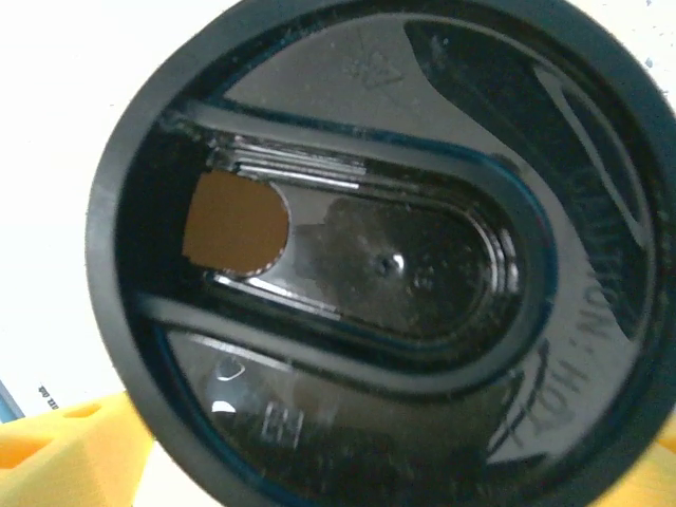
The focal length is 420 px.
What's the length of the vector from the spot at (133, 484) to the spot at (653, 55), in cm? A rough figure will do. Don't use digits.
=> Twenty-two centimetres.
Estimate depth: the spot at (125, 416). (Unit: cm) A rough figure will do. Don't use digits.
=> Eight centimetres.
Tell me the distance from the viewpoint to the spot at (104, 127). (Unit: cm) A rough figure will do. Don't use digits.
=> Eighteen centimetres.
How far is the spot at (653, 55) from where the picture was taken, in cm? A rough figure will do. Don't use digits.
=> Sixteen centimetres.
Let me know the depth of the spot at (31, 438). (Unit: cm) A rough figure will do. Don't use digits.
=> Seven centimetres.
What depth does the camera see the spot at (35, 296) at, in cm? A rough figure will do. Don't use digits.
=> Eighteen centimetres.
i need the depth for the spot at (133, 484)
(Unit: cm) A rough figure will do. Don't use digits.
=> Nine centimetres.
